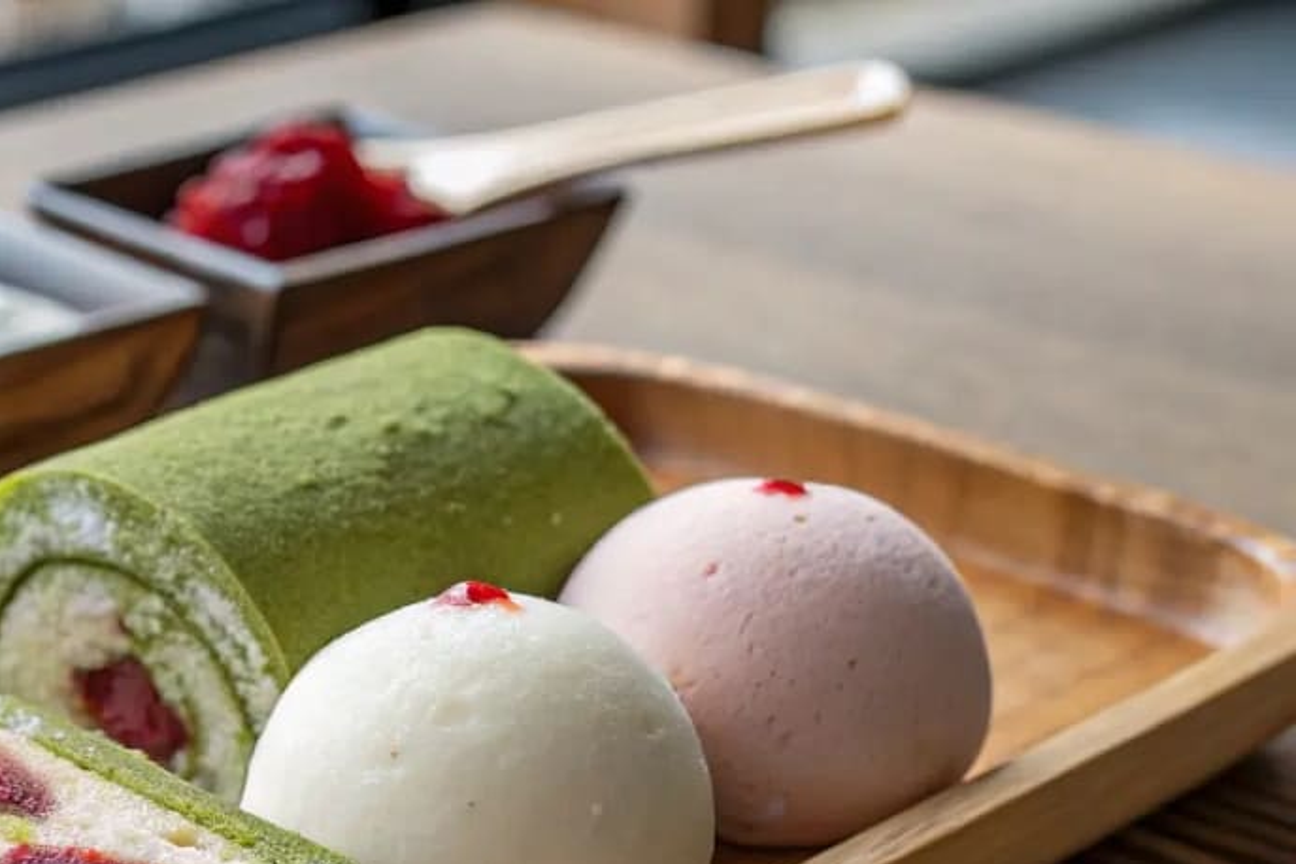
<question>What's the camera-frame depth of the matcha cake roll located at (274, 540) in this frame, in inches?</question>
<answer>Depth: 16.5in.</answer>
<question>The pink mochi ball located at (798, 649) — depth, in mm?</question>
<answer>About 410mm from the camera.</answer>
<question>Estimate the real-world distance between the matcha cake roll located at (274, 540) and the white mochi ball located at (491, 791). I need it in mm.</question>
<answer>approx 56mm</answer>
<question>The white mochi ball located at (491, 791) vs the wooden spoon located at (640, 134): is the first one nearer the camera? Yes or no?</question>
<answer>yes</answer>
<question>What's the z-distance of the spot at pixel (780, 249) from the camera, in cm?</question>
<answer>Roughly 63.8cm.</answer>
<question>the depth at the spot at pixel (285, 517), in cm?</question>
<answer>42.2cm.</answer>
